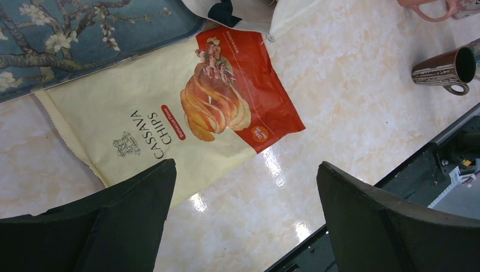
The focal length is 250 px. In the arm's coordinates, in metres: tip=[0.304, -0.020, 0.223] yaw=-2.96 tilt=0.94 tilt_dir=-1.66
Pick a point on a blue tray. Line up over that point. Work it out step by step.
Blue tray: pixel (67, 38)
Spot straight below the gripper: (195, 153)
Gap right in the picture ≈ -0.146 m
Gap up in the picture ≈ 0.135 m
Picture right, in the arm's axes = (cos(yaw), sin(yaw)) = (cos(-2.96), sin(-2.96)) = (-0.984, -0.181)
Picture up, in the arm's axes = (-sin(yaw), cos(yaw)) = (0.181, -0.984)
Move = gap right × picture right + gap up × picture up = -0.146 × (-0.984, -0.181) + 0.135 × (0.181, -0.984) = (0.168, -0.106) m
Goal = tip + move = (0.304, -0.020) + (0.168, -0.106) = (0.472, -0.126) m
Distance to move = √(0.168² + (-0.106)²) = 0.199 m
Already lined up (within 0.02 m)? 0.199 ≥ 0.02, so no
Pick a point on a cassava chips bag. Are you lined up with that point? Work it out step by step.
Cassava chips bag: pixel (191, 104)
Spot straight below the gripper: (195, 153)
Gap right in the picture ≈ -0.003 m
Gap up in the picture ≈ 0.065 m
Picture right, in the arm's axes = (cos(yaw), sin(yaw)) = (cos(-2.96), sin(-2.96)) = (-0.984, -0.181)
Picture up, in the arm's axes = (-sin(yaw), cos(yaw)) = (0.181, -0.984)
Move = gap right × picture right + gap up × picture up = -0.003 × (-0.984, -0.181) + 0.065 × (0.181, -0.984) = (0.015, -0.063) m
Goal = tip + move = (0.304, -0.020) + (0.015, -0.063) = (0.319, -0.083) m
Distance to move = √(0.015² + (-0.063)²) = 0.065 m
Lined up (within 0.02 m)? 0.065 ≥ 0.02, so no
